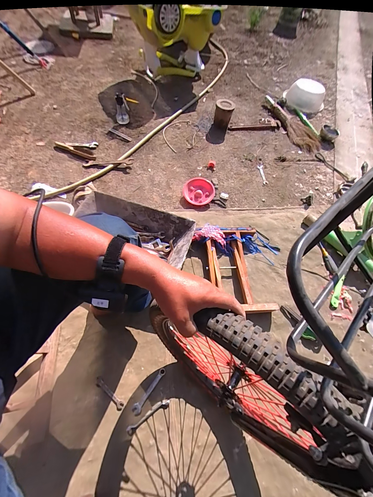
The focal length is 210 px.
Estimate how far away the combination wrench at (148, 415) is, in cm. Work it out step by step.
Opposite edges: (126, 432), (169, 400)
Real size across the line of sight: about 16.3 cm
Size in pixels = sqrt((169 - 126)^2 + (432 - 400)^2) = 54 px
Distance = focal length * real size / size in pixels = 210 * 16.3 / 54 = 63.4 cm
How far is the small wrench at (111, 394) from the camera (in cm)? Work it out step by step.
Opposite edges: (97, 378), (122, 408)
Real size across the line of sight: about 12.5 cm
Size in pixels = sqrt((122 - 97)^2 + (408 - 378)^2) = 39 px
Distance = focal length * real size / size in pixels = 210 * 12.5 / 39 = 67.3 cm
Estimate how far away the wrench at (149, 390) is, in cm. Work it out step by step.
Opposite edges: (162, 368), (133, 414)
Real size across the line of sight: about 17.5 cm
Size in pixels = sqrt((162 - 133)^2 + (414 - 368)^2) = 54 px
Distance = focal length * real size / size in pixels = 210 * 17.5 / 54 = 68.1 cm
